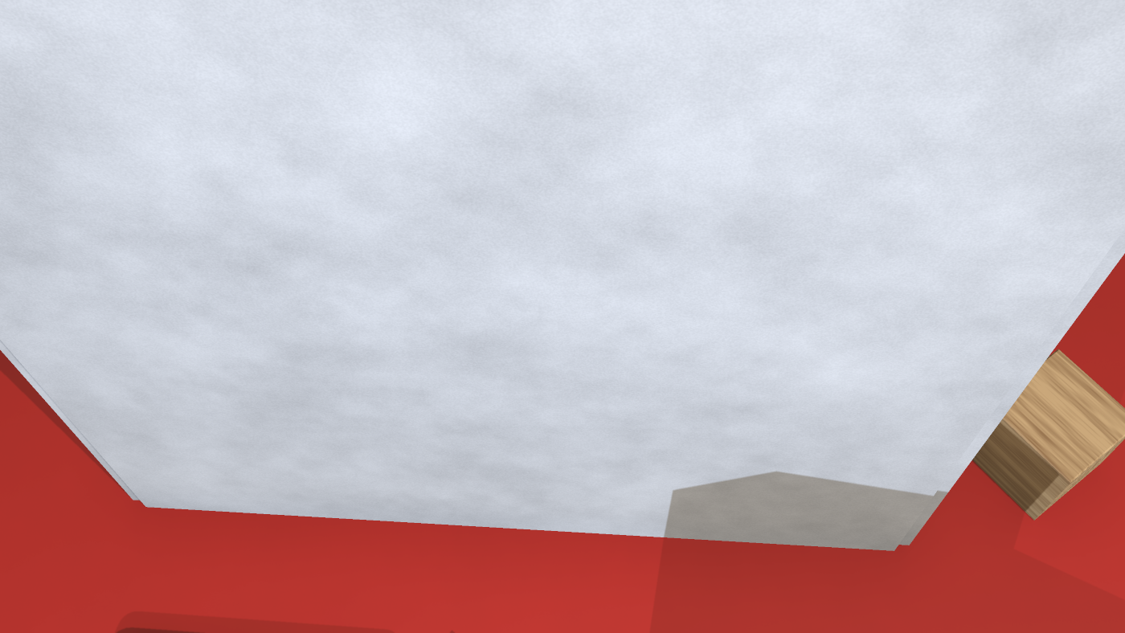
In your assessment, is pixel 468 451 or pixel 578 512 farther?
pixel 578 512

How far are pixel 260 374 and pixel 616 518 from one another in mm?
203

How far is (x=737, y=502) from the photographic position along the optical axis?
1.823 ft

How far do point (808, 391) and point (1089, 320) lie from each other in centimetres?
29.7

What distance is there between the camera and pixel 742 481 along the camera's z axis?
53.3 centimetres

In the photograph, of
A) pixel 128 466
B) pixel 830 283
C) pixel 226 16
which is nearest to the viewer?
pixel 226 16

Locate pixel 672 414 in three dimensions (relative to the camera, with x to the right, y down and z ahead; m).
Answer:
(0.045, 0.040, 0.477)

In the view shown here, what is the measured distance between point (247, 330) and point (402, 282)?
0.075 m

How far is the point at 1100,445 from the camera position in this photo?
1.872 ft

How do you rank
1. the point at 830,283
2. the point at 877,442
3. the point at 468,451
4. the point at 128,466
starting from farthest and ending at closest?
the point at 128,466, the point at 468,451, the point at 877,442, the point at 830,283

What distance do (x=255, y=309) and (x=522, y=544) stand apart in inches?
9.17

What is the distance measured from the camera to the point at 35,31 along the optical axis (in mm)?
305

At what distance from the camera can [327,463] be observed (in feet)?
1.795

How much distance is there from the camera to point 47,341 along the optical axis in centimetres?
45.7

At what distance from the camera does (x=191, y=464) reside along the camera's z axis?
55.9cm

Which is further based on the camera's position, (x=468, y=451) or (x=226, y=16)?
(x=468, y=451)

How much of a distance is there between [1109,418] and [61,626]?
530 millimetres

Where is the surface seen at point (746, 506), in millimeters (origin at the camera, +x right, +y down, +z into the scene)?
(88, 91, 559)

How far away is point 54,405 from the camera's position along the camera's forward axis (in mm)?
518

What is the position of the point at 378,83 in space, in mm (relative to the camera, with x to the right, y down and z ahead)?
(-49, -62, 314)

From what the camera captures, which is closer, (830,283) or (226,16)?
(226,16)

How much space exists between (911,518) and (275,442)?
0.301 meters

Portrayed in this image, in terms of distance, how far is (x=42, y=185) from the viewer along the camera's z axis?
1.199 ft
